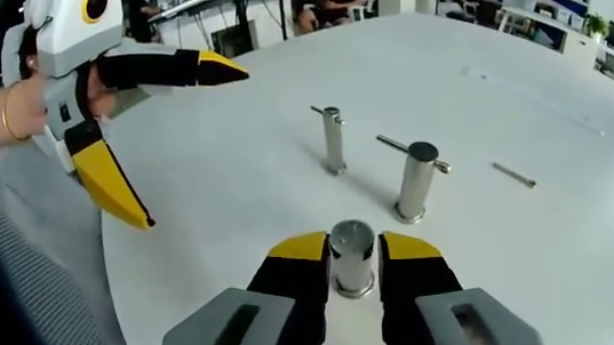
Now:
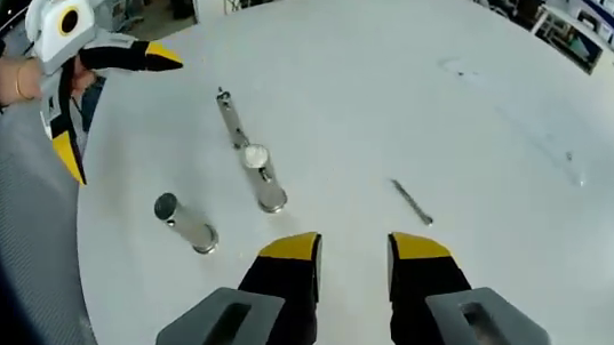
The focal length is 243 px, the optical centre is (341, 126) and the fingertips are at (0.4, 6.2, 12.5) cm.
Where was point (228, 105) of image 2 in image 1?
[336, 120]
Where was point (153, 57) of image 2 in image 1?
[209, 66]
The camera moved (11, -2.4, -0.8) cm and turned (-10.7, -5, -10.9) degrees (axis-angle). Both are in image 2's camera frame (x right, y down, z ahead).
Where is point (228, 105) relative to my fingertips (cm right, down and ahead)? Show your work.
In image 1: (336, 120)
Lens distortion: too large to triangulate
Estimated depth ≈ 18.8 cm
Right of the camera ≈ -9.6 cm
Down from the camera ≈ -1.8 cm
From the fingertips = (right, down, depth) − fingertips = (-9.6, -1.8, 18.8) − (0.4, 6.2, 12.5) = (-10.0, -8.0, 6.3) cm
Is that point where the fingertips would close? no
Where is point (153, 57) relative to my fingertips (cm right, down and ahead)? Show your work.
In image 1: (209, 66)
Lens distortion: too large to triangulate
Estimated depth ≈ 17.1 cm
Right of the camera ≈ -17.8 cm
Down from the camera ≈ -6.5 cm
From the fingertips = (right, down, depth) − fingertips = (-17.8, -6.5, 17.1) − (0.4, 6.2, 12.5) = (-18.2, -12.7, 4.6) cm
Is that point where the fingertips would close? no
